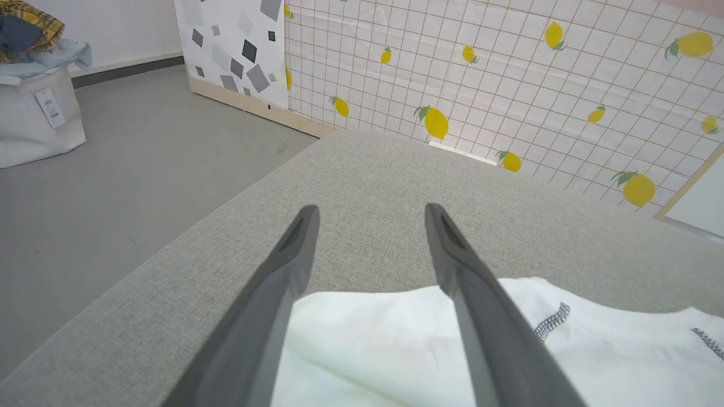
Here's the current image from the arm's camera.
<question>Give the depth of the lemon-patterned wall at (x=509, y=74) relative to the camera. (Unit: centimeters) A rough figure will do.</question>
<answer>73 centimeters.</answer>
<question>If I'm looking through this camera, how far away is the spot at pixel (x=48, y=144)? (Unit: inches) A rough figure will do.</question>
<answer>32 inches.</answer>
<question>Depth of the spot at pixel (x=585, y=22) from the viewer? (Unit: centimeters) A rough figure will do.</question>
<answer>61 centimeters.</answer>
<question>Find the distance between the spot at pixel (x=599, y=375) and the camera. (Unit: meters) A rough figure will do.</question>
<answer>0.17 meters.</answer>
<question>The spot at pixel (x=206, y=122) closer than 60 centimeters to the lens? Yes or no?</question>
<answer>No.</answer>
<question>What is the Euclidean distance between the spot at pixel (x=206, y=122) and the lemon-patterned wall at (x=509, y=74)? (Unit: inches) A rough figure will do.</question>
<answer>44 inches.</answer>
